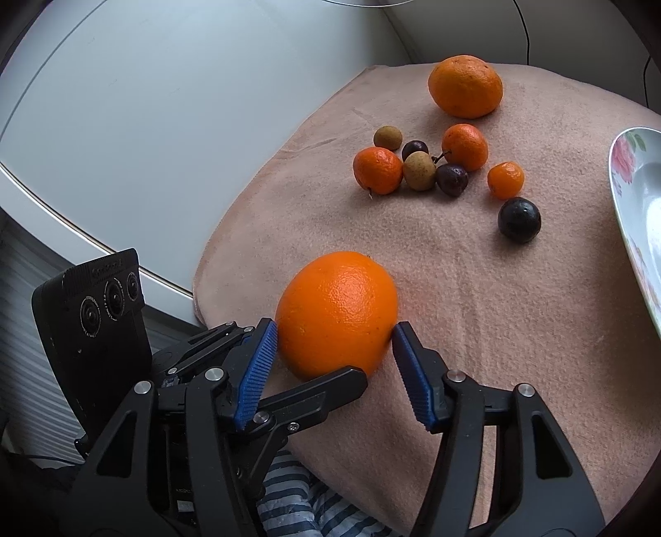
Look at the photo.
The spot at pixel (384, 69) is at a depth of 32 cm.
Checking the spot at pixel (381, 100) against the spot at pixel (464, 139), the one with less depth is the spot at pixel (464, 139).
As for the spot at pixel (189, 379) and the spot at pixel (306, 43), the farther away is the spot at pixel (306, 43).
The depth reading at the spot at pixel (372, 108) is 28 cm.
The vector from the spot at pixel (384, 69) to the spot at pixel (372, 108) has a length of 14 cm.
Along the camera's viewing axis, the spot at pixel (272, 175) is 32 cm out.
